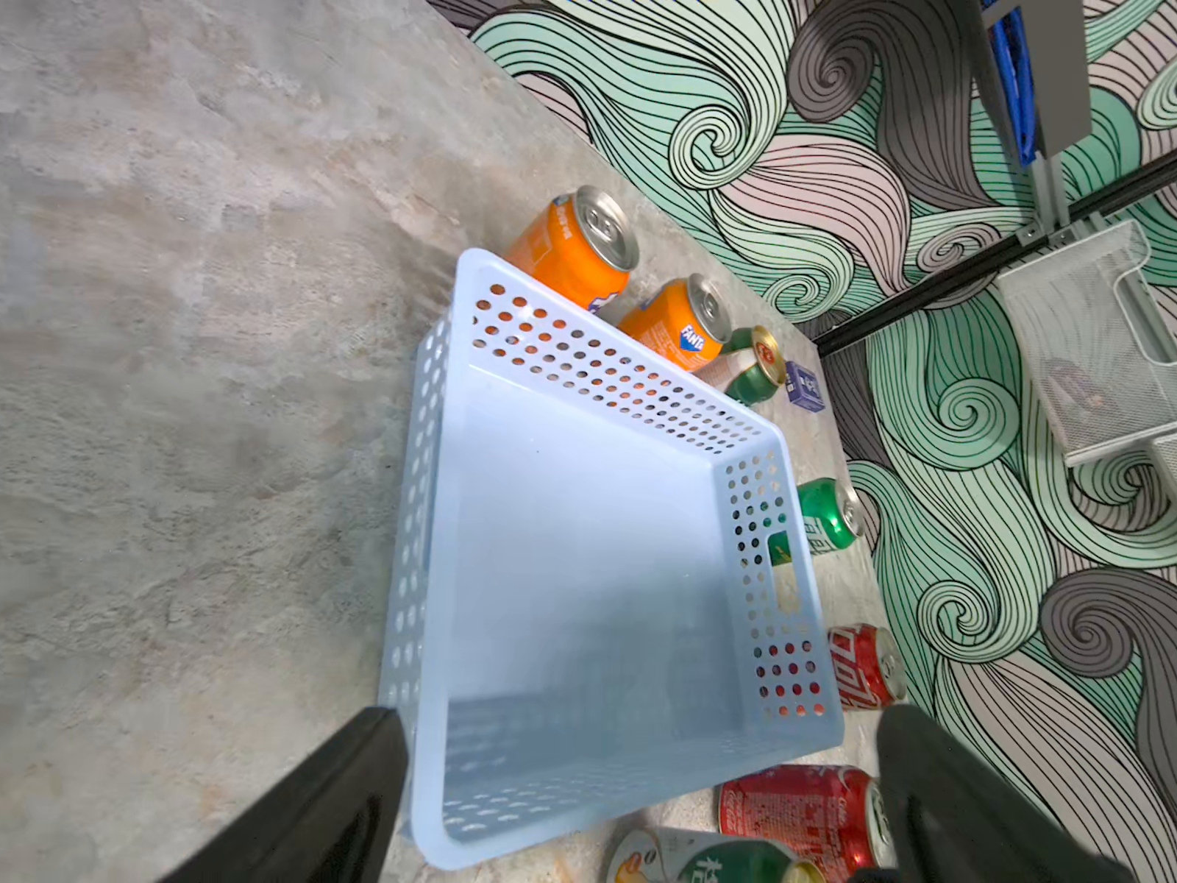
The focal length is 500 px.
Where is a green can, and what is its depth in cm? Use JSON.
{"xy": [827, 498], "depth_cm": 44.8}
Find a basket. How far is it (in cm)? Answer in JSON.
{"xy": [591, 639], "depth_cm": 33.2}
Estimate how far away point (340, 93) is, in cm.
32.7
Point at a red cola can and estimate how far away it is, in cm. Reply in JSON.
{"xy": [871, 678], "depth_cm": 39.5}
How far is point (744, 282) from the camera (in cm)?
83.4
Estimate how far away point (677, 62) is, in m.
0.530
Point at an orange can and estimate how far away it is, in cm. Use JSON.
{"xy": [577, 246], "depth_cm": 28.7}
